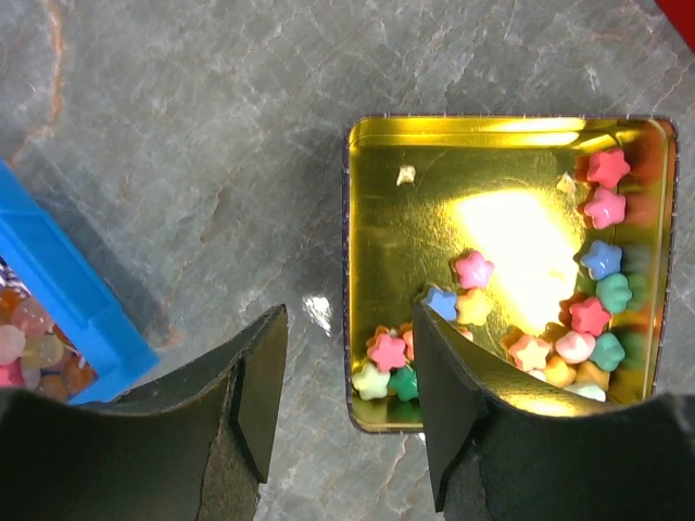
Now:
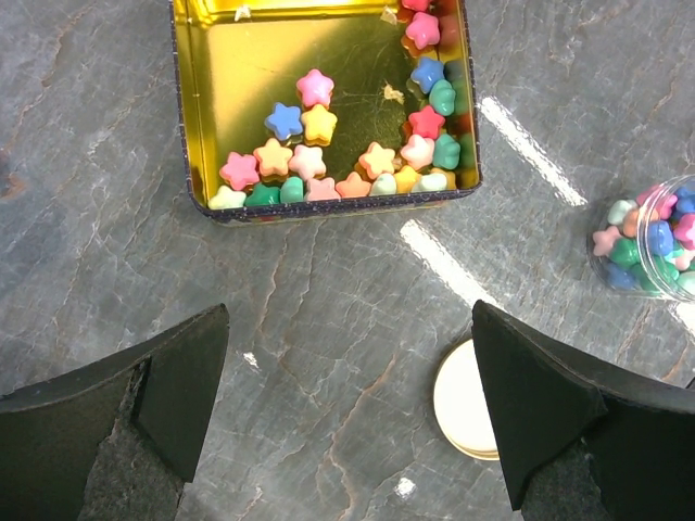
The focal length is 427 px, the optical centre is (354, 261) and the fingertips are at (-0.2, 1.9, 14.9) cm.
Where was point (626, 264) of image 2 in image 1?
out of view
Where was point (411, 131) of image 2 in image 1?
[571, 324]
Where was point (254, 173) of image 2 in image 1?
[402, 359]
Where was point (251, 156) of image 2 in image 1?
[400, 341]
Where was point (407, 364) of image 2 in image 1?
out of view
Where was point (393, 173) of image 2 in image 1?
[544, 369]
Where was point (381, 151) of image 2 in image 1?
[536, 348]
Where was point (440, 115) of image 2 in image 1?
[607, 313]
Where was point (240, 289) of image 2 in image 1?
[371, 450]
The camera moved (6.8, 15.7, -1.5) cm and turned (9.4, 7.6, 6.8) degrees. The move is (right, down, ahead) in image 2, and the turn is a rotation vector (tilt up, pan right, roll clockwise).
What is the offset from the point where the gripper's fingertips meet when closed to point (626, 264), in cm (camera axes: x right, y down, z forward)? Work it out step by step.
Match in image 1: out of view, so can't triangulate
Depth ~ 28.9 cm
Right of the camera ~ 18.7 cm
Down from the camera ~ 0.2 cm
From the fingertips = (right, down, depth) - fingertips = (18.7, 0.2, 28.9) - (-0.2, 1.9, 14.9) = (18.9, -1.7, 14.0) cm
Is that point where the fingertips would close? no
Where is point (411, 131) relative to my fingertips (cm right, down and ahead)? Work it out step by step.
Match in image 1: (571, 324)
Lens distortion: small
With the camera's turn undone = (571, 324) rotated by (-9.4, -7.6, -6.8) degrees = (519, 369)
Parallax in y = 369 - 131 = 238 px
Pixels from centre = 369 - 261 = 108 px
Depth = (focal length * move down - pixels from centre * move ahead) / parallax = (427 * 15.7 - 108 * (-1.5)) / 238 = (6703.9 - (-162)) / 238 = 6865.9 / 238 = 28.8 cm
Right of the camera = (x - centre x) * depth / focal length = (411 - 354) * 28.8 / 427 = 3.8 cm
Down from the camera = (y - centre y) * depth / focal length = (131 - 261) * 28.8 / 427 = -8.8 cm
From the fingertips = (right, down, depth) - fingertips = (3.8, -8.8, 28.8) - (-0.2, 1.9, 14.9) = (4.0, -10.7, 13.9) cm
Is that point where the fingertips would close? no
